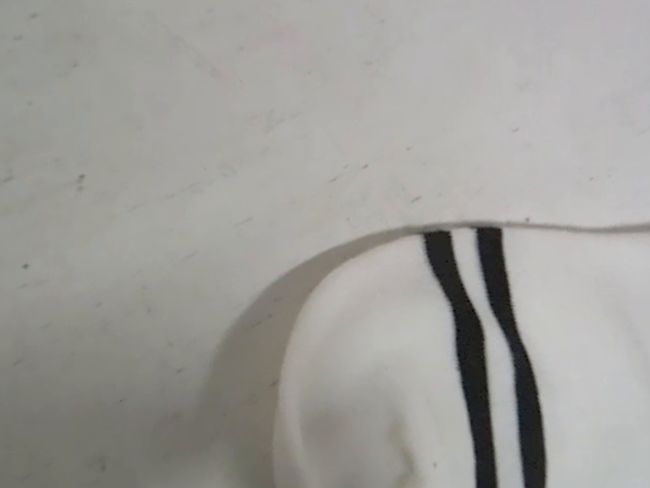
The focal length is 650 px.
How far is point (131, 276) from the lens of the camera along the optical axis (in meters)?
0.109

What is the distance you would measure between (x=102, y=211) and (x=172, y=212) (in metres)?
0.011

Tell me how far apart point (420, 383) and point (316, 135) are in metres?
0.048

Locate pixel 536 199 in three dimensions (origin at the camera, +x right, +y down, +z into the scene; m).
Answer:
(0.047, -0.009, 0.142)

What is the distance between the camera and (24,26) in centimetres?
10.6

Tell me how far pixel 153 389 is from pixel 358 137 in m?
0.057

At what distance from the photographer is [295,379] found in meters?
0.117

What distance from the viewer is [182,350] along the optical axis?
0.111 meters

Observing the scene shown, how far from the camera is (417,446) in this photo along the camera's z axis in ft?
0.403

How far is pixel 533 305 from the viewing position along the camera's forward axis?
137mm

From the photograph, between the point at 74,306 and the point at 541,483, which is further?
the point at 541,483

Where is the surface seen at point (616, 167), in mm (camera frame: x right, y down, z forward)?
(69, -17, 152)

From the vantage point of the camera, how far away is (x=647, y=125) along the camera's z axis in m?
0.158

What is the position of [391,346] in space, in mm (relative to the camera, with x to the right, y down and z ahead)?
(12, 17, 122)

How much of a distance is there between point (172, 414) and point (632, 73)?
13.0 cm

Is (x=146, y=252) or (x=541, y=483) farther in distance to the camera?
(x=541, y=483)

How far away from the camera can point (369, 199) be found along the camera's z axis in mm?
126

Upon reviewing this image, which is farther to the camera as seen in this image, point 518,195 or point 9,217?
point 518,195

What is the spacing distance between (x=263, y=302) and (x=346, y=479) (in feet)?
0.108

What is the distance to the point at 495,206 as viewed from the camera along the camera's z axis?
0.137 metres
